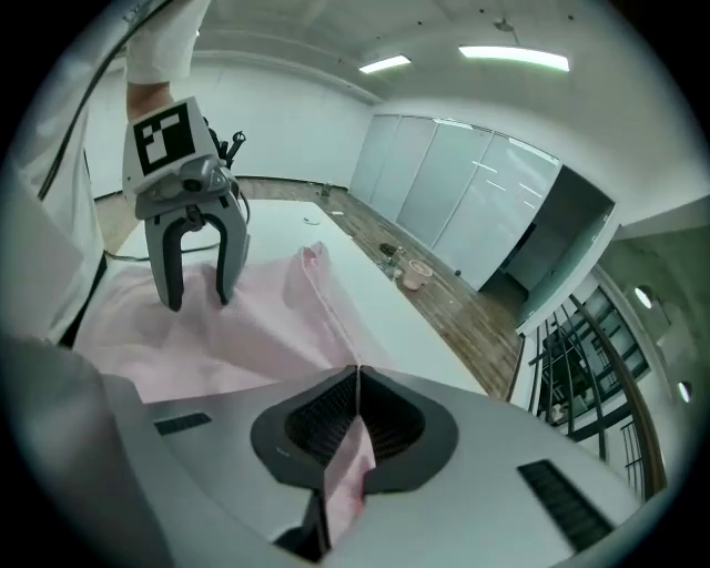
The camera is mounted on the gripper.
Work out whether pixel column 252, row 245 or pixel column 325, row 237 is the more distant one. pixel column 325, row 237
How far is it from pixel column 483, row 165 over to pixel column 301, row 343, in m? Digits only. 3.24
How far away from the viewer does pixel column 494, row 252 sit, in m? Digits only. 2.10
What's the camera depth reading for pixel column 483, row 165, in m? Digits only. 1.88
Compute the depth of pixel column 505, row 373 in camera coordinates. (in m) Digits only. 1.25
